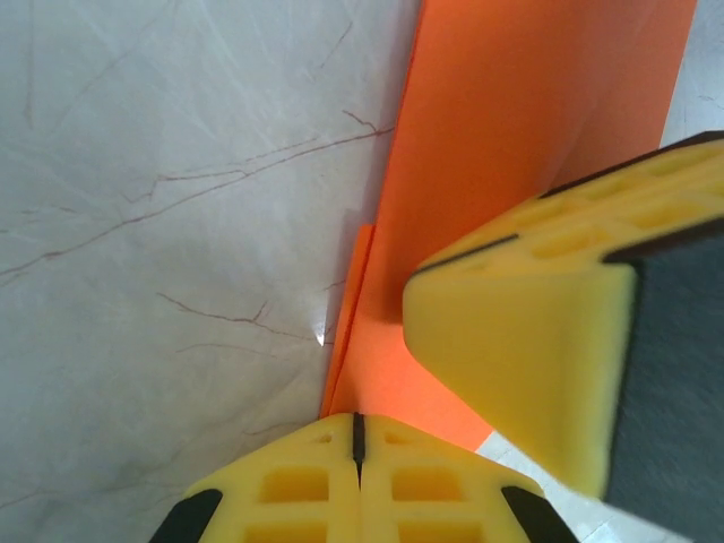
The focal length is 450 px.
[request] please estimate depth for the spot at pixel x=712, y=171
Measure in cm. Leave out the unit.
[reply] 6.7
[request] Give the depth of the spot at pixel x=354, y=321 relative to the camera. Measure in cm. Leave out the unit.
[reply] 8.6
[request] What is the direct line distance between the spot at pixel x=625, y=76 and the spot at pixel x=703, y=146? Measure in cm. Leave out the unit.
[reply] 4.0
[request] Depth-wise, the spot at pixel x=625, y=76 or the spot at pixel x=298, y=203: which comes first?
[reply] spot at pixel x=298, y=203
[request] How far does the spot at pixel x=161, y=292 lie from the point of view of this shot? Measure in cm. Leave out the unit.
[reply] 6.6
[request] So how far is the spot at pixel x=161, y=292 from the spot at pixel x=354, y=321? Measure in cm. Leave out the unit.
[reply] 3.6
